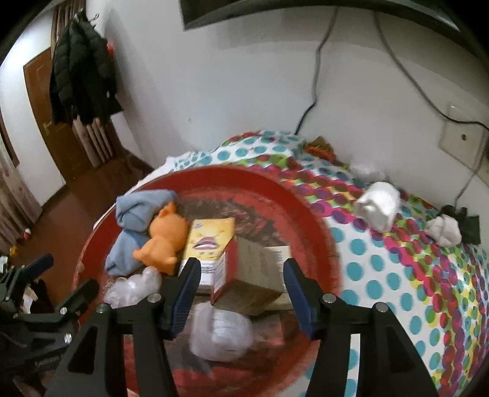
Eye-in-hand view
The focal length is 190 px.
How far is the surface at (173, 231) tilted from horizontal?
47°
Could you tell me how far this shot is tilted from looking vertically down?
47°
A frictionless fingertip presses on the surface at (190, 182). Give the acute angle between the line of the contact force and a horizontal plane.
19°
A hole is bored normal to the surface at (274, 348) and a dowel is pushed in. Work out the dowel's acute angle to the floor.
89°
